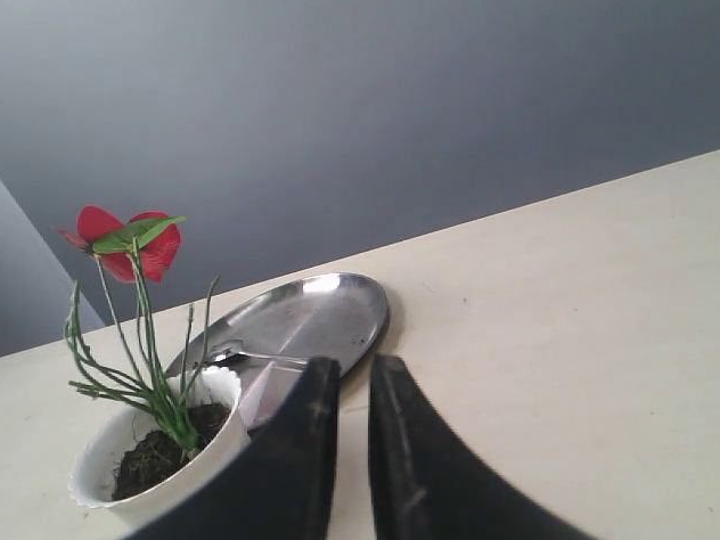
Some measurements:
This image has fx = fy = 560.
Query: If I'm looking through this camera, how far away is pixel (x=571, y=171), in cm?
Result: roughly 91.4cm
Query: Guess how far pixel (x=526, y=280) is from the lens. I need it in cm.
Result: roughly 53.0cm
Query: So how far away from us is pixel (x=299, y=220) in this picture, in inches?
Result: roughly 43.0in
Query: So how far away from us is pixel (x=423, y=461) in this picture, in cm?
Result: roughly 7.9cm
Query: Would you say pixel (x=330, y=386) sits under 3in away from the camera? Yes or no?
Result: no
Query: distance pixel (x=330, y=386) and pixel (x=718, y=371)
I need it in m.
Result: roughly 0.352m
